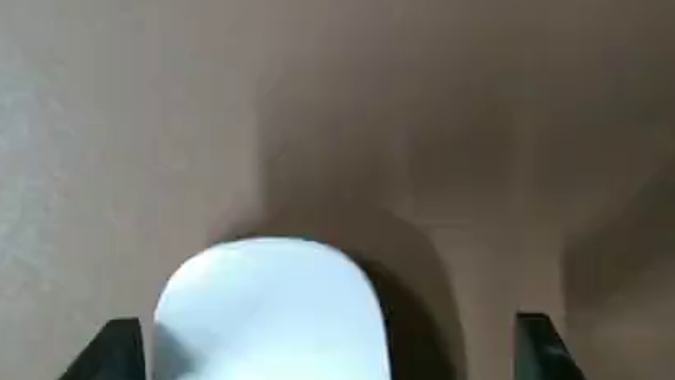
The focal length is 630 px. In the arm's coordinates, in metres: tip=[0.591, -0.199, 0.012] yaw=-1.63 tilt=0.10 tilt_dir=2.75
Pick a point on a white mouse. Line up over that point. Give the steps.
White mouse: at (271, 359)
Where the gripper would land: (334, 321)
Offset right in the image ≈ -0.014 m
Offset up in the image ≈ -0.003 m
Image right, in the arm's axes = (cos(yaw), sin(yaw)) = (cos(-1.63), sin(-1.63)) = (-0.059, -0.998)
Image up, in the arm's axes = (-sin(yaw), cos(yaw)) = (0.998, -0.059)
Move = offset right * image right + offset up * image up = -0.014 * (-0.059, -0.998) + (-0.003) * (0.998, -0.059) = (-0.002, 0.014) m
New position = tip + move = (0.591, -0.199) + (-0.002, 0.014) = (0.589, -0.185) m
Length of the move = sqrt((-0.002)^2 + 0.014^2) = 0.014 m
Already lined up (within 0.02 m)? 0.014 < 0.02, so yes
